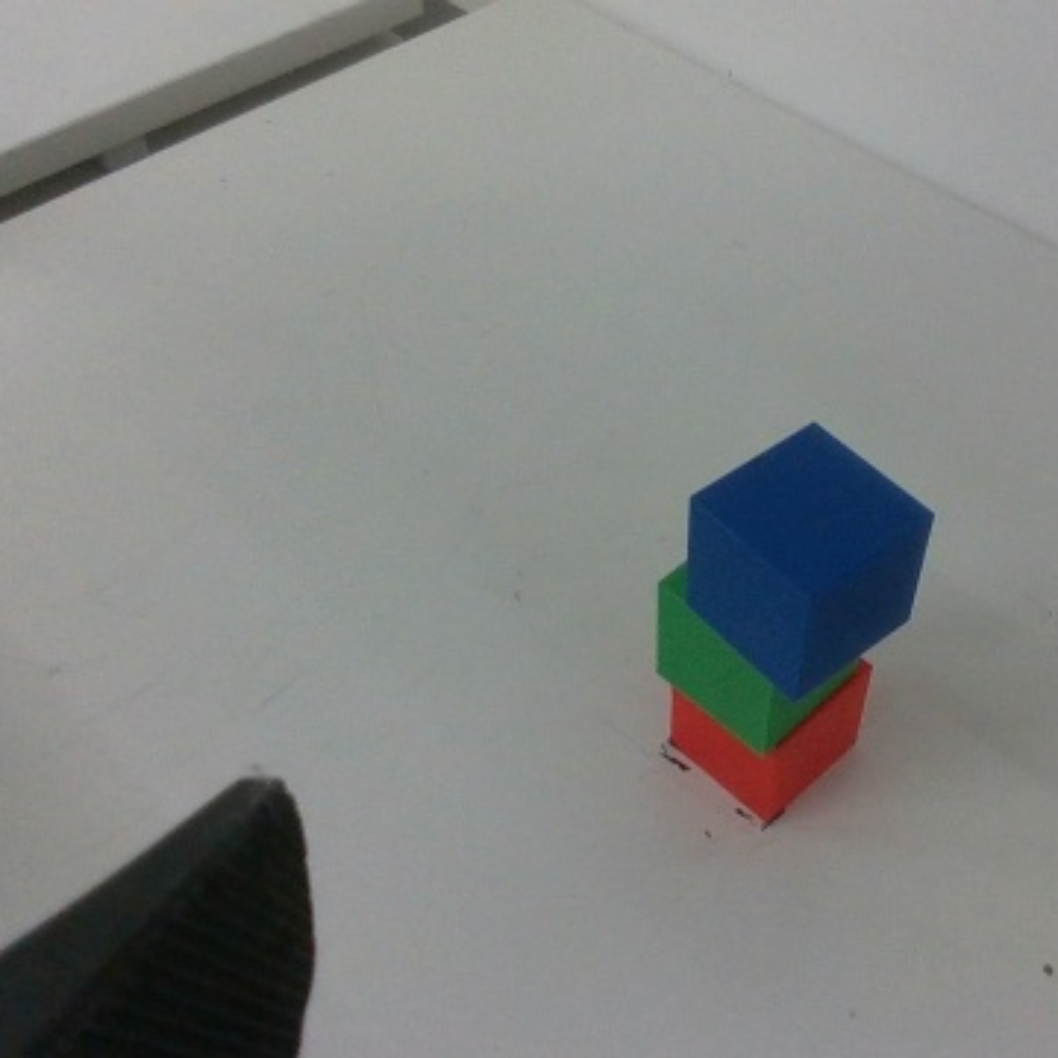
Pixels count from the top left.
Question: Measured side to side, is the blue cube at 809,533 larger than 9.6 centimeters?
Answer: No.

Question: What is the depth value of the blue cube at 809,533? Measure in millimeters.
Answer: 378 millimeters or so.

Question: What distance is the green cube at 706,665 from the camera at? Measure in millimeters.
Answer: The green cube at 706,665 sits about 434 millimeters away.

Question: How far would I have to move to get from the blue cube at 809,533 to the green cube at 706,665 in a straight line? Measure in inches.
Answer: Roughly 3.0 inches.

